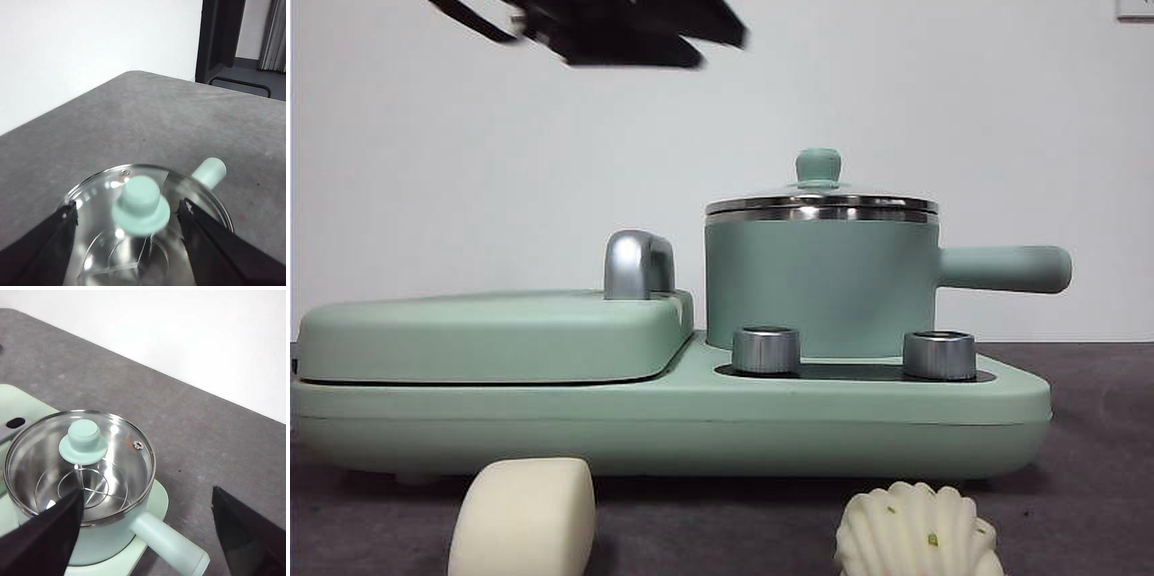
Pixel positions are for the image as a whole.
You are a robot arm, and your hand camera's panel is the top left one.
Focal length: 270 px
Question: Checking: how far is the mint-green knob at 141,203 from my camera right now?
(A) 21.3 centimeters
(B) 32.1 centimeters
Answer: A

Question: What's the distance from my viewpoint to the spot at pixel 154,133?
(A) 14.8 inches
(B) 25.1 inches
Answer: B

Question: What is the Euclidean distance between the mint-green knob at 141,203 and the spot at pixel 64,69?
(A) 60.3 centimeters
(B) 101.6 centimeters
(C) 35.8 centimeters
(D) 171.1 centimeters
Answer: A

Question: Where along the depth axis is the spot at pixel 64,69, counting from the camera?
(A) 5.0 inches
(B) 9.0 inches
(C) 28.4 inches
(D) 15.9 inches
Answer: C

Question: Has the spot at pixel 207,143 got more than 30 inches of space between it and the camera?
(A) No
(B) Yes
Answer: A

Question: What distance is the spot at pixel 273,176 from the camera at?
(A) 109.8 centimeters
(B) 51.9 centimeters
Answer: B

